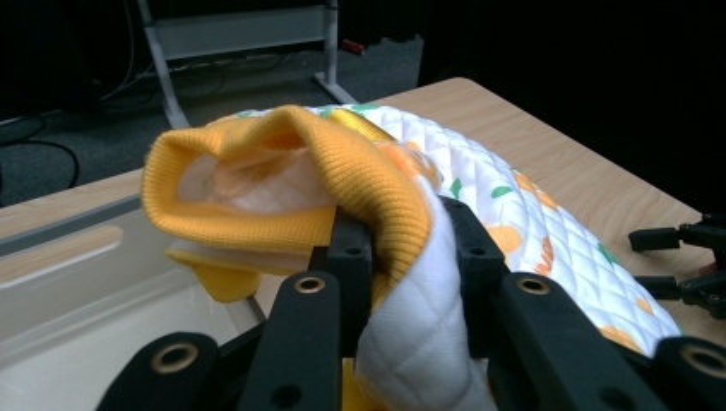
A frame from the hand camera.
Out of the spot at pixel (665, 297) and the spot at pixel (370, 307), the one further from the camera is the spot at pixel (665, 297).
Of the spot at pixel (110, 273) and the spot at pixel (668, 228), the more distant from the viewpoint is the spot at pixel (668, 228).
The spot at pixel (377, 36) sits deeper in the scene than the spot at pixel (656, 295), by 1909 mm.
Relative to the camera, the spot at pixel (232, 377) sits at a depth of 66 mm.
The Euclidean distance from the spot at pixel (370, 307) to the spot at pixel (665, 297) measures 372 mm.
